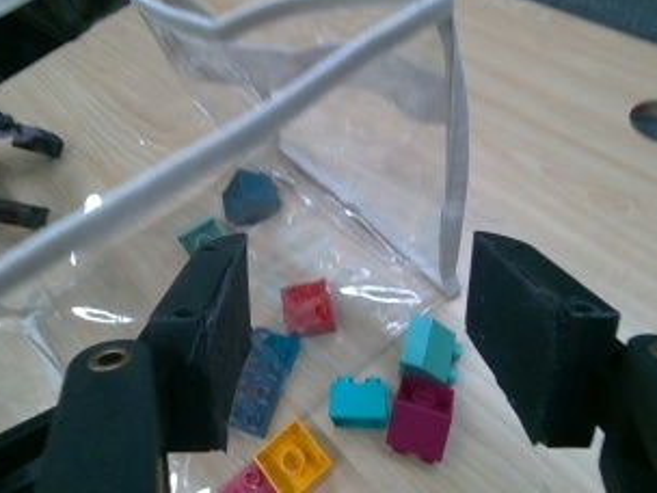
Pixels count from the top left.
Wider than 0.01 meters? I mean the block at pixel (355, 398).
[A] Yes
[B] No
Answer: A
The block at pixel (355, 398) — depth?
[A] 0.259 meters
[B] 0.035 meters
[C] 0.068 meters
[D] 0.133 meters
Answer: A
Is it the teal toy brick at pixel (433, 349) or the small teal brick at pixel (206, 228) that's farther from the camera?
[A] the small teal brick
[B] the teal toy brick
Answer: A
